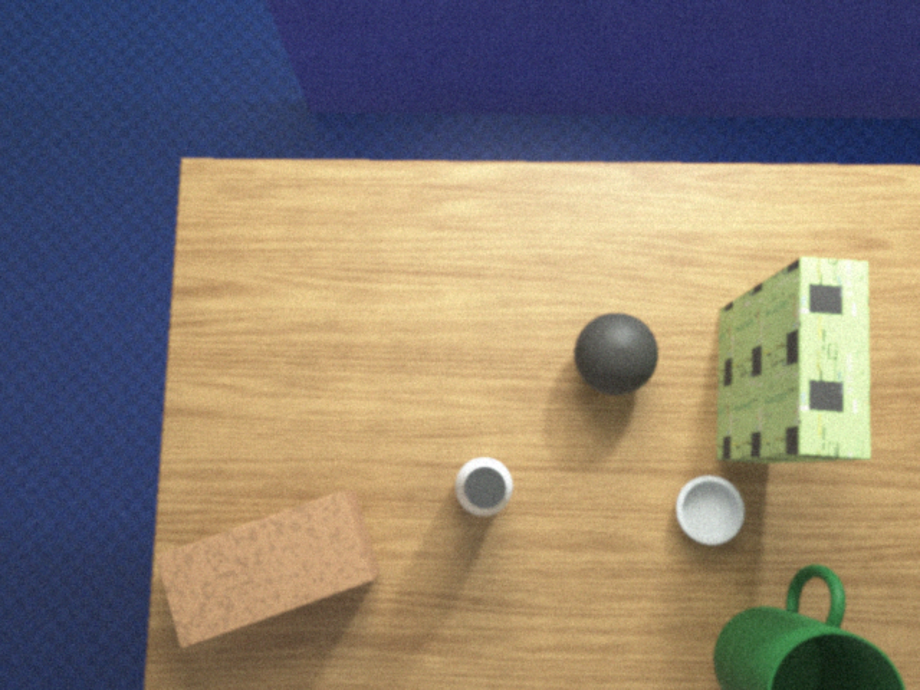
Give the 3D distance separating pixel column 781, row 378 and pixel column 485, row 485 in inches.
roughly 8.4 in
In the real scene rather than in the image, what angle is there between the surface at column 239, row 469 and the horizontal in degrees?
roughly 0 degrees
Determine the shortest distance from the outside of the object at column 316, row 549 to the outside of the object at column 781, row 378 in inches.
roughly 11.4 in
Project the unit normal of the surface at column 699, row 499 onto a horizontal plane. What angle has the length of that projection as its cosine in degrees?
roughly 90 degrees
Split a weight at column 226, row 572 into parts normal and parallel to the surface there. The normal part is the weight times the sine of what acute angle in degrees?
roughly 90 degrees
